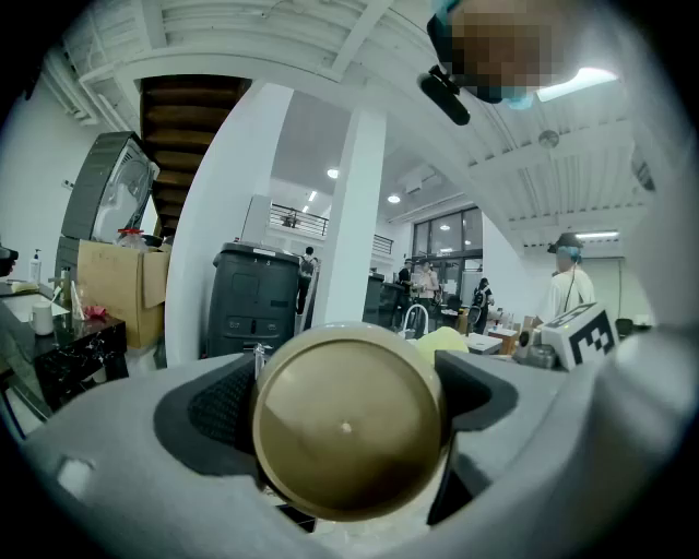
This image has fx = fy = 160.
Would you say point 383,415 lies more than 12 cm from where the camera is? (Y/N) N.
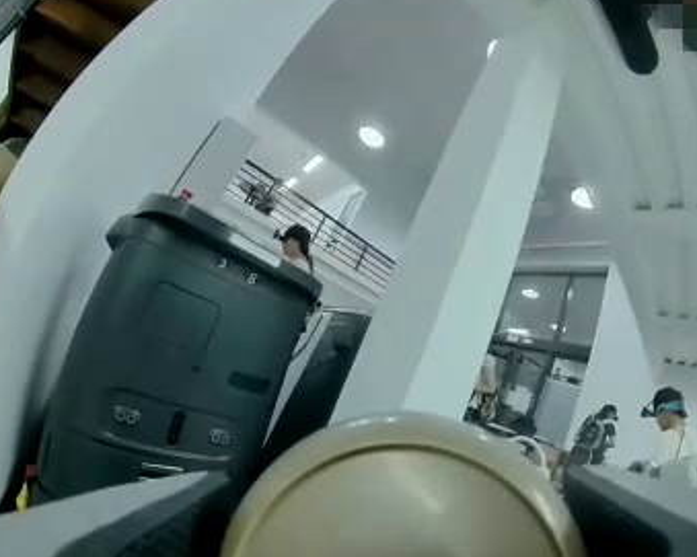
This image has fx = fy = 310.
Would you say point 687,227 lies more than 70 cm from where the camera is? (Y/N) Y.
